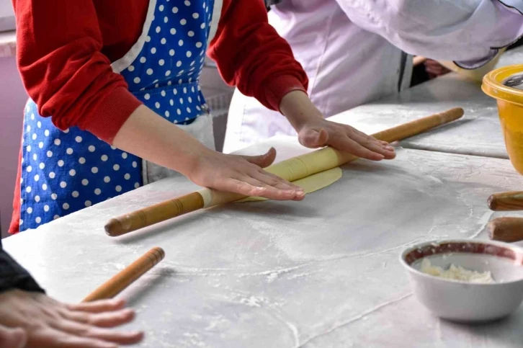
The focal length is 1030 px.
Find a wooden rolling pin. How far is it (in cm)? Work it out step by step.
Location: (278, 168)
Edge pixels: (105, 229), (462, 111)
Apparent size = √((462 - 105)² + (229 - 111)²) = 376 px
Physical size ≈ 55.0 cm
Depth = focal length × physical size / apparent size = 1030 × 55.0 / 376 = 150.7 cm
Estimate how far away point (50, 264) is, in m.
1.253
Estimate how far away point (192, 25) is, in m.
1.600
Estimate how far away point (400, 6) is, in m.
1.801
